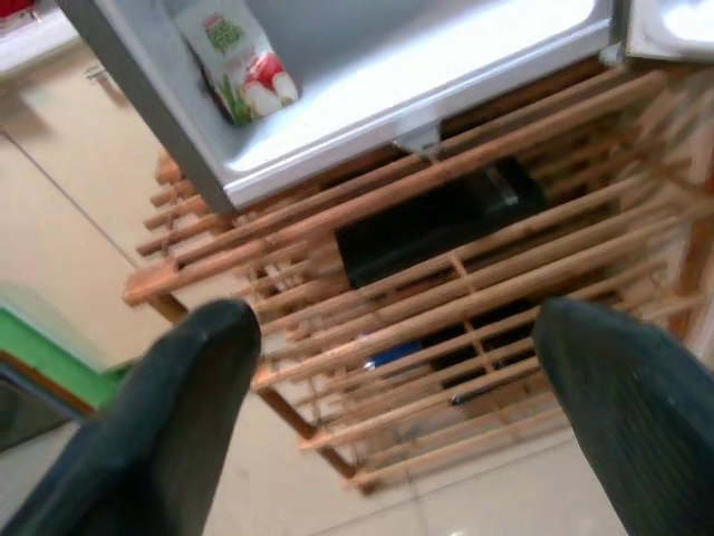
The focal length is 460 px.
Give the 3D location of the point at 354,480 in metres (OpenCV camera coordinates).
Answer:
(-0.011, 0.380, 0.807)

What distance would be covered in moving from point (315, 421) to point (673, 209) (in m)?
0.55

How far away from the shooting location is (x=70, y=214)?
886 mm

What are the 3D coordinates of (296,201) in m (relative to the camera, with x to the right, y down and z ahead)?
(-0.062, -0.063, 0.436)

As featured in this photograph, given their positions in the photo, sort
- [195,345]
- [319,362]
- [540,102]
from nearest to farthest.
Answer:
[195,345] < [540,102] < [319,362]

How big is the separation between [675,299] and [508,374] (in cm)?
25.0

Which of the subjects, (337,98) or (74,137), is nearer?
(337,98)

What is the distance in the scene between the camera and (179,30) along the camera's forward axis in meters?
0.40

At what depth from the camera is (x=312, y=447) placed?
26.51 inches

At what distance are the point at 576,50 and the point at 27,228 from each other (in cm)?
98.6

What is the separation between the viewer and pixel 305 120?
42.2 cm

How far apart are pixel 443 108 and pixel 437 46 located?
8.0cm

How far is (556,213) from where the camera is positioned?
1.669 feet

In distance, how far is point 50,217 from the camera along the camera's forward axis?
88.1 cm

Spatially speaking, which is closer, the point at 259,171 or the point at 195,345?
the point at 195,345

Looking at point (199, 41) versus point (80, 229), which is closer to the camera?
point (199, 41)

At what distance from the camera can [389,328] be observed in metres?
0.52

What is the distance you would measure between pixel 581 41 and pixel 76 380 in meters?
1.22

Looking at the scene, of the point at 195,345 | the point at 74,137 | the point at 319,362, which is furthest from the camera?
the point at 74,137

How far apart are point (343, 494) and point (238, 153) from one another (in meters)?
0.70

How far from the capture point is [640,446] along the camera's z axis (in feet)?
0.22

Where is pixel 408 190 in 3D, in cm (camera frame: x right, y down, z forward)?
(4.0, -6.4, 37.7)

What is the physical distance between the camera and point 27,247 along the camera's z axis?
91.6 cm
